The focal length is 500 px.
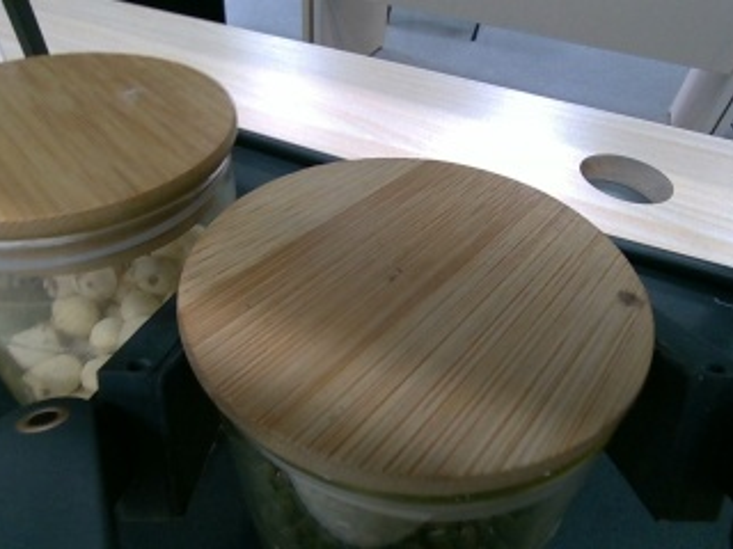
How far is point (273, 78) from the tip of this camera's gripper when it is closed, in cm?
42.3

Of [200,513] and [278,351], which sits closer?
[278,351]

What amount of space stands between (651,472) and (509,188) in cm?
5.6

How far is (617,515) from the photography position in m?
0.192

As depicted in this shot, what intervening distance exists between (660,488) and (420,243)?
0.052 meters

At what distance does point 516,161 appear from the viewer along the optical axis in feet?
1.312

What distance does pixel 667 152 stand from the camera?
0.429 m

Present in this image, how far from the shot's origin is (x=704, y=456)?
0.238 ft

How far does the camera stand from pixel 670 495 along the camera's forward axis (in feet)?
0.246

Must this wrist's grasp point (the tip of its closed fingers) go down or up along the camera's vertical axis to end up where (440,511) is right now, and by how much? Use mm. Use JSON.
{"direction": "down", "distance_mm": 21}

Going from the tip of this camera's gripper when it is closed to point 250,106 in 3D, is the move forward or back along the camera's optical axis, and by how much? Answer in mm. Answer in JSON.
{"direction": "forward", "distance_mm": 318}

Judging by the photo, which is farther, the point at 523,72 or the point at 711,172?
the point at 523,72

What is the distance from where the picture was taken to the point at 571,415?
60 mm

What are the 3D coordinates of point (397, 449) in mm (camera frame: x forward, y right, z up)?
(56, 3, -20)

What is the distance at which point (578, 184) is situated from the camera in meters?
0.383

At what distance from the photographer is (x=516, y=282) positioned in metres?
0.078

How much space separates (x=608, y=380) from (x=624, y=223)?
0.325 m

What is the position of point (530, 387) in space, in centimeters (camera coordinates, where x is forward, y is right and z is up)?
(6.3, 2.0, -1.4)

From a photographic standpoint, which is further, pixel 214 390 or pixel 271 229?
pixel 271 229

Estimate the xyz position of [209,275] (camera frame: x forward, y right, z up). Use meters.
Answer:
(0.077, -0.025, 0.000)

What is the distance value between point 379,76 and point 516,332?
475mm

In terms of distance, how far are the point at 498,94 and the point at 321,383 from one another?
48.5 centimetres

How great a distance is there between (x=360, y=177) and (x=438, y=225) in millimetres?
26

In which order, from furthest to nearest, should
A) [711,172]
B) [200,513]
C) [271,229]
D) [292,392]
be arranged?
[711,172] → [200,513] → [271,229] → [292,392]

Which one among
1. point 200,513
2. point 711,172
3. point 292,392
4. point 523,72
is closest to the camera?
point 292,392

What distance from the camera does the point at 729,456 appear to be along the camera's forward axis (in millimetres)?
72

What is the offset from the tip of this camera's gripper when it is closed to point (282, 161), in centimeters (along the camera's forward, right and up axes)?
(24.0, -6.5, 8.7)
